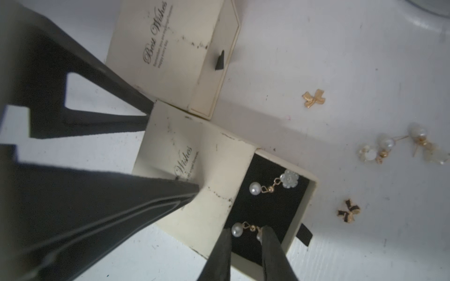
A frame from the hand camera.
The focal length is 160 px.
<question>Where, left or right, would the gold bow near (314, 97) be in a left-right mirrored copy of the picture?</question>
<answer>left</answer>
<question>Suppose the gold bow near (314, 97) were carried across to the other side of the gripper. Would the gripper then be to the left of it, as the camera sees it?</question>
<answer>no</answer>
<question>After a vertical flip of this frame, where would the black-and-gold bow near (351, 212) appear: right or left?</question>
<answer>right</answer>
